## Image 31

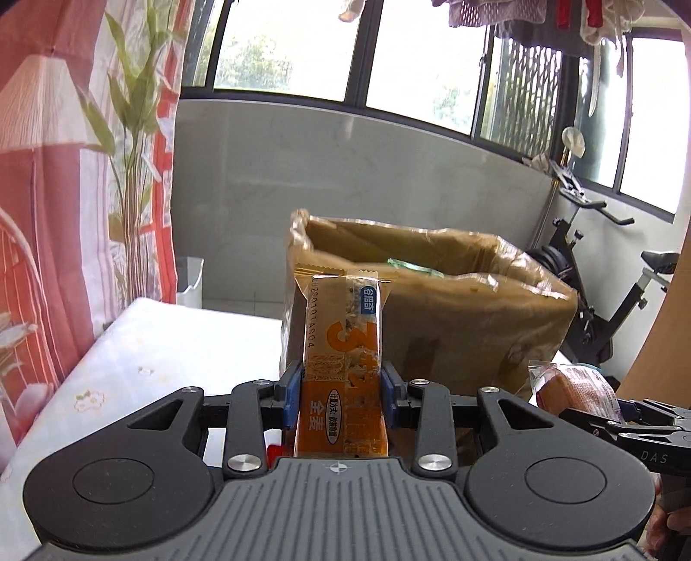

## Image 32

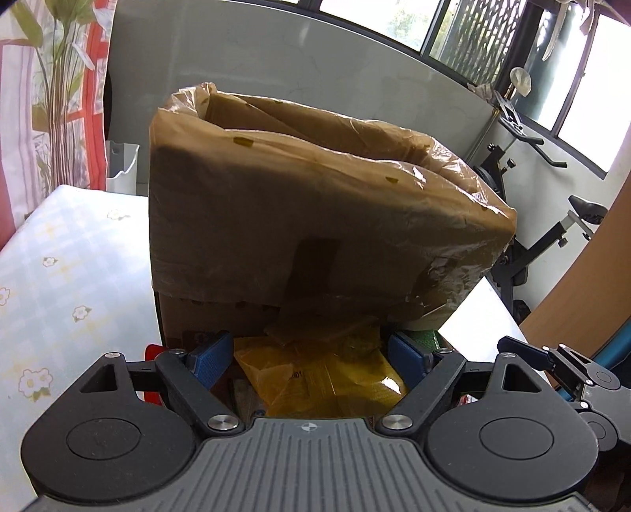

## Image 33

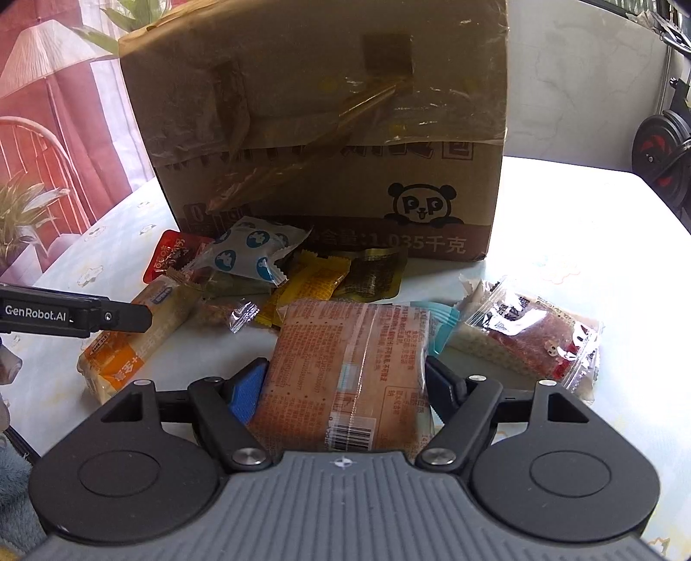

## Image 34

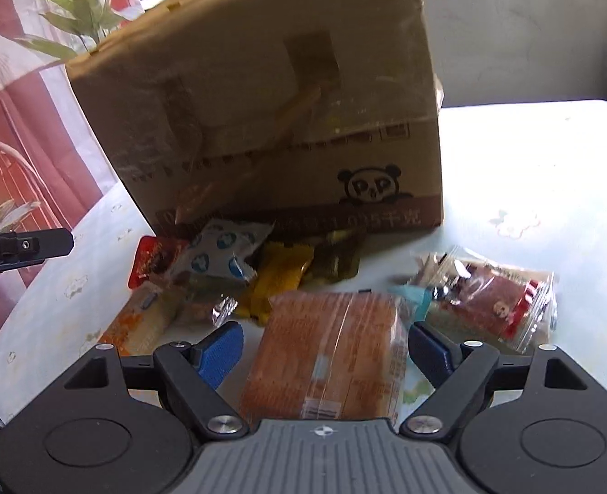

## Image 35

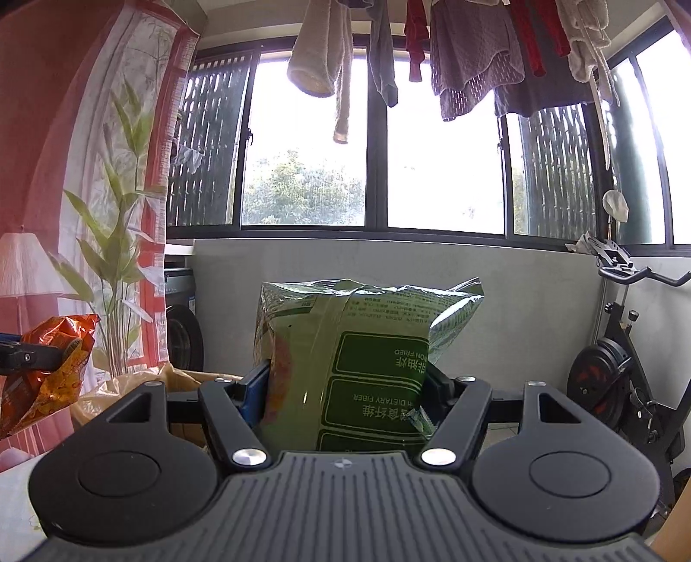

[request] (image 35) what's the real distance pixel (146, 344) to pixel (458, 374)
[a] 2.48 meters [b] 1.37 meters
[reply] [b] 1.37 meters
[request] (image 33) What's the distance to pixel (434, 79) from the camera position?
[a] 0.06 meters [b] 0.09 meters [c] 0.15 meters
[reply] [c] 0.15 meters
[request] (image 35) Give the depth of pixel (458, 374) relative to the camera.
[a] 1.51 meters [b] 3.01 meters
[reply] [a] 1.51 meters
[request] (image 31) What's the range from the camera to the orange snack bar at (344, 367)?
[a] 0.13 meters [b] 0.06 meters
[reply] [a] 0.13 meters
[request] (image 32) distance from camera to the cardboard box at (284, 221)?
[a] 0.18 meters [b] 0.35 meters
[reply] [a] 0.18 meters
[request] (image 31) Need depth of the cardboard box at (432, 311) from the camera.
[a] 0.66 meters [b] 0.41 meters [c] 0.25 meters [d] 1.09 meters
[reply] [c] 0.25 meters
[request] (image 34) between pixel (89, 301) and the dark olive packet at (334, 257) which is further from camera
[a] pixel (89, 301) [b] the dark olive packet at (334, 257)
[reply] [a] pixel (89, 301)
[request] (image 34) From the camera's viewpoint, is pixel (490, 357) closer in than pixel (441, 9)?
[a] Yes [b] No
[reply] [a] Yes
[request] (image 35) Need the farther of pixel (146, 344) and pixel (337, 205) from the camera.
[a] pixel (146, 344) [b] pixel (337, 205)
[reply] [b] pixel (337, 205)
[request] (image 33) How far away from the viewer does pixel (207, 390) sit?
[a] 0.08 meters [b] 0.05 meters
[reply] [a] 0.08 meters
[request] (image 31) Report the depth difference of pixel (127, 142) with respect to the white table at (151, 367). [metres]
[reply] 0.06 meters
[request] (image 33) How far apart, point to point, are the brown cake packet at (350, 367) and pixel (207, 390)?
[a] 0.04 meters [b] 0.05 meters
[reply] [b] 0.05 meters
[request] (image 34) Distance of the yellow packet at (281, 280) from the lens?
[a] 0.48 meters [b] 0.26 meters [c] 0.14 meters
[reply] [b] 0.26 meters
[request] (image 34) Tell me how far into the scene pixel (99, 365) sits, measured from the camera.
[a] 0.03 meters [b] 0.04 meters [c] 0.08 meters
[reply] [c] 0.08 meters
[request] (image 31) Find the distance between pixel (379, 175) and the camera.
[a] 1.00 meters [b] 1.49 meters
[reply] [b] 1.49 meters
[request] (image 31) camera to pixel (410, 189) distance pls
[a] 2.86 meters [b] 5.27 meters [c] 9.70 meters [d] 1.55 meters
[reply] [d] 1.55 meters
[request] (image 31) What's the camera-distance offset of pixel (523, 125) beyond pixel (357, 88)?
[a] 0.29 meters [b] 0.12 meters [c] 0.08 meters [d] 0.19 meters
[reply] [a] 0.29 meters
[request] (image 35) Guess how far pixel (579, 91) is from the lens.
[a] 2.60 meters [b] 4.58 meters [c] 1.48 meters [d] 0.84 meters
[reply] [d] 0.84 meters
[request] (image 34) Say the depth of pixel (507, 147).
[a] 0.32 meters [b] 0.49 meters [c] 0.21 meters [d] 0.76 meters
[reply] [a] 0.32 meters
